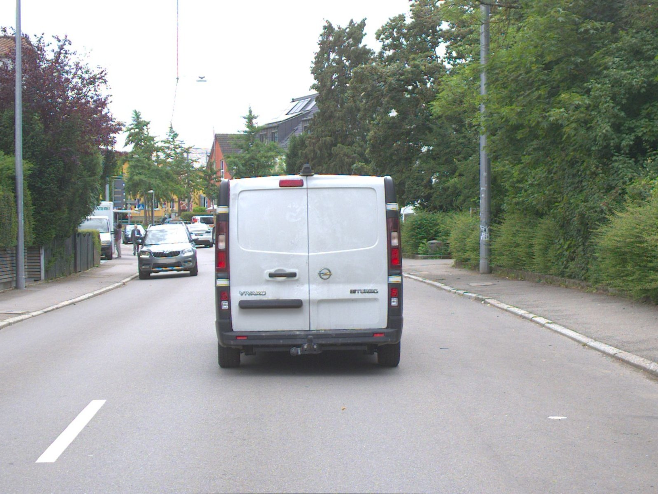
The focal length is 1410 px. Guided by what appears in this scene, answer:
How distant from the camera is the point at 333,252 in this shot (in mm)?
13217

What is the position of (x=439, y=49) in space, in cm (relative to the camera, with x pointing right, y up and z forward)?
(459, 810, 5834)

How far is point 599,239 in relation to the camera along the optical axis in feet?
89.2

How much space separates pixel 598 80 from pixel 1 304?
41.1 feet

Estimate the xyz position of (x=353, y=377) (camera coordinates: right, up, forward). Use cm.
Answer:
(24, -127, 1379)

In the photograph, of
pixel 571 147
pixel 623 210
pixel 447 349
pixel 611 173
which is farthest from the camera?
pixel 571 147

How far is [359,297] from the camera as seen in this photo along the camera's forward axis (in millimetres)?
13230

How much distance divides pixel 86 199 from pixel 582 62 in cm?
1801

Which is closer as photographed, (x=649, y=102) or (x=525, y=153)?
(x=649, y=102)

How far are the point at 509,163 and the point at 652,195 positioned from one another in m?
15.3

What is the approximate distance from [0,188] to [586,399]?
19.5m

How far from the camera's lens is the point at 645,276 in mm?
23234

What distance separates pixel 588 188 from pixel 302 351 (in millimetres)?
15465

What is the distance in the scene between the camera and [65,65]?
126 feet

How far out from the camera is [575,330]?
1891 centimetres

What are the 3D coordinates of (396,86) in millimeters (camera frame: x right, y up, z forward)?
(2704, 6365, 56417)

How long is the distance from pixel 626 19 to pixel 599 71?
1.13 meters

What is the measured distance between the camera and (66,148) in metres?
38.3

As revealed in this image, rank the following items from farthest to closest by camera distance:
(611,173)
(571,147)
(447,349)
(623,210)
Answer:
(571,147), (611,173), (623,210), (447,349)

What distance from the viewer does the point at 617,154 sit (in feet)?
85.4

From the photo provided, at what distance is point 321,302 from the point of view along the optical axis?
13196mm

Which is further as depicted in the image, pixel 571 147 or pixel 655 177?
pixel 571 147

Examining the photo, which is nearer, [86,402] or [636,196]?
[86,402]
